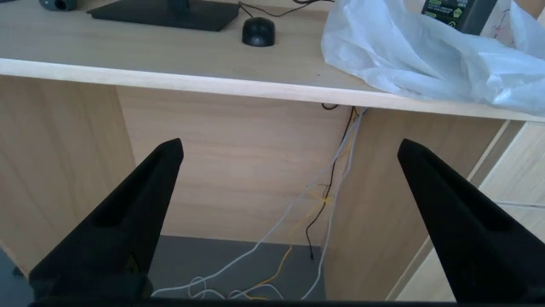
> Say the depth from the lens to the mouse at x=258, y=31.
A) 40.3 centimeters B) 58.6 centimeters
A
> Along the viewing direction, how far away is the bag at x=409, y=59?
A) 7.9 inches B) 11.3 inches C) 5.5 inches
B
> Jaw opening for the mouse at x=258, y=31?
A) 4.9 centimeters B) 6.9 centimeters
A
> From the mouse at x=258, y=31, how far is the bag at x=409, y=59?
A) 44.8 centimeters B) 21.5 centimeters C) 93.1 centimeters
B
